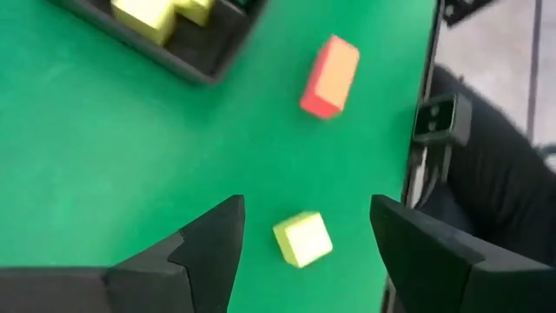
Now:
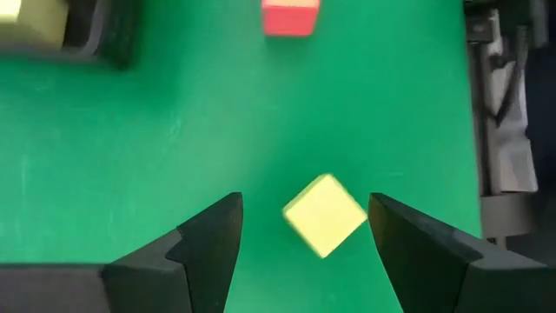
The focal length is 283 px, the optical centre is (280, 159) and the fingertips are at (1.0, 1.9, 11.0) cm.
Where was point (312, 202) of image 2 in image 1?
[303, 226]
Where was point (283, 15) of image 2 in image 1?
[318, 102]
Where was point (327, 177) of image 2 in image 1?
[318, 214]
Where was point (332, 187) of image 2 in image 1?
[319, 221]
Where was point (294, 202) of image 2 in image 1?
[288, 223]
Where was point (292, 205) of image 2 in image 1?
[286, 225]
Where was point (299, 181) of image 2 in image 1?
[290, 210]
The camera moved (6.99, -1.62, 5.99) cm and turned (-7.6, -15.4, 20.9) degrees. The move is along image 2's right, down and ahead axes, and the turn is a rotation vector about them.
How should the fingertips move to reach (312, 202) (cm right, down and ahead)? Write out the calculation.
Match in image 1: (303, 226)
Lens distortion: small
Without the rotation = (303, 226) rotated by (7.6, 15.4, -20.9) degrees = (398, 164)
Shift in x = 398 - 312 = 86 px
Pixels from centre = 398 - 280 = 118 px
Depth = (focal length × move right - pixels from centre × move ahead) / shift = (283 × 6.99 - 118 × 5.99) / 86 = (1978.17 - 706.82) / 86 = 1271.35 / 86 = 14.8 cm
Right of the camera = (x - centre x) × depth / focal length = (312 - 280) × 14.8 / 283 = 1.7 cm
Down from the camera = (y - centre y) × depth / focal length = (202 - 159) × 14.8 / 283 = 2.2 cm
From the fingertips = (right, down, depth) - fingertips = (1.7, 2.2, 14.8) - (1.0, 1.9, 11.0) = (0.7, 0.3, 3.8) cm
Between the fingers? no
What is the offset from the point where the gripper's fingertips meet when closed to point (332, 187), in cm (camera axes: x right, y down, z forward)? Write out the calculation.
Match in image 1: (319, 221)
Lens distortion: small
Without the rotation = (319, 221) rotated by (7.6, 15.4, -20.9) degrees = (413, 153)
Shift in x = 413 - 332 = 81 px
Pixels from centre = 413 - 280 = 133 px
Depth = (focal length × move right - pixels from centre × move ahead) / shift = (283 × 6.99 - 133 × 5.99) / 81 = (1978.17 - 796.67) / 81 = 1181.5 / 81 = 14.6 cm
Right of the camera = (x - centre x) × depth / focal length = (332 - 280) × 14.6 / 283 = 2.7 cm
Down from the camera = (y - centre y) × depth / focal length = (187 - 159) × 14.6 / 283 = 1.4 cm
From the fingertips = (right, down, depth) - fingertips = (2.7, 1.4, 14.6) - (1.0, 1.9, 11.0) = (1.7, -0.5, 3.6) cm
Between the fingers? no
